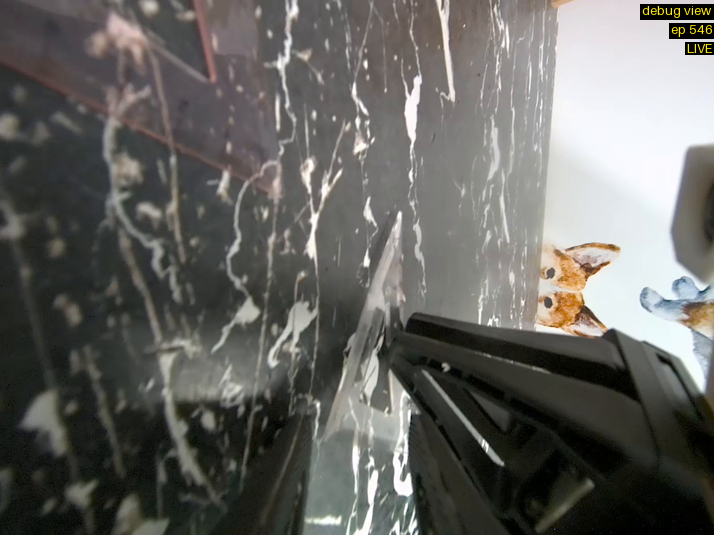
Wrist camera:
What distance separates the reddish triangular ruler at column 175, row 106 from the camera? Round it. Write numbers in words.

Six centimetres.

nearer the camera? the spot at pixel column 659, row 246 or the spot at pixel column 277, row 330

The spot at pixel column 277, row 330.

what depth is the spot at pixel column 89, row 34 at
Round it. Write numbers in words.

Five centimetres.

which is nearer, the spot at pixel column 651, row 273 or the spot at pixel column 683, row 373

The spot at pixel column 683, row 373.

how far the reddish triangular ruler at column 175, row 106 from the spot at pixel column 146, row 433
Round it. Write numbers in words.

Six centimetres.

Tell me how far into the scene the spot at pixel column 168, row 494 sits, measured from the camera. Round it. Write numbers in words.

Seven centimetres.

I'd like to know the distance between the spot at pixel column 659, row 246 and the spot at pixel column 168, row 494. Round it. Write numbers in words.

Fifty-seven centimetres.

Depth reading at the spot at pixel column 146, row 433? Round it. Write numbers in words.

Six centimetres.

